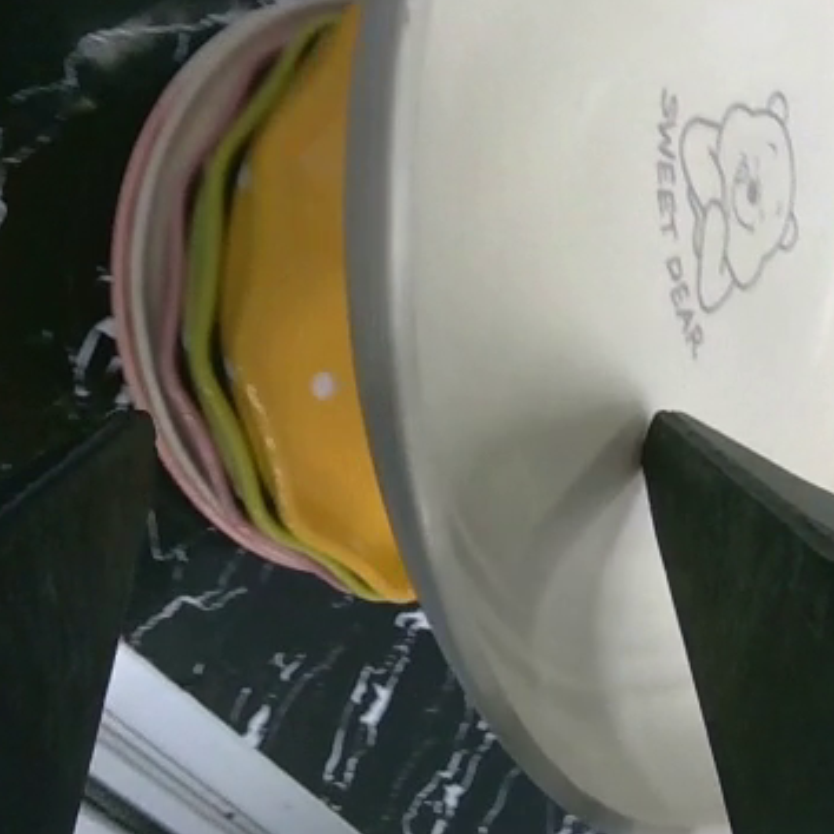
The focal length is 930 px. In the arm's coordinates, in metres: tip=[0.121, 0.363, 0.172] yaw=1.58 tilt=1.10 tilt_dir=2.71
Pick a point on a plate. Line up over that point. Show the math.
Plate: pixel (705, 147)
Spot straight below the gripper: (396, 436)
Error right in the image ≈ 0.040 m
Error up in the image ≈ 0.047 m
Image right, in the arm's axes = (cos(yaw), sin(yaw)) = (cos(1.58), sin(1.58)) = (-0.009, 1.000)
Image up, in the arm's axes = (-sin(yaw), cos(yaw)) = (-1.000, -0.009)
Move = error right × image right + error up × image up = 0.040 × (-0.009, 1.000) + 0.047 × (-1.000, -0.009) = (-0.047, 0.040) m
New position = tip + move = (0.121, 0.363) + (-0.047, 0.040) = (0.074, 0.403) m
Distance to move = √((-0.047)² + 0.040²) = 0.062 m
Lined up already (within 0.02 m)? 0.062 ≥ 0.02, so no
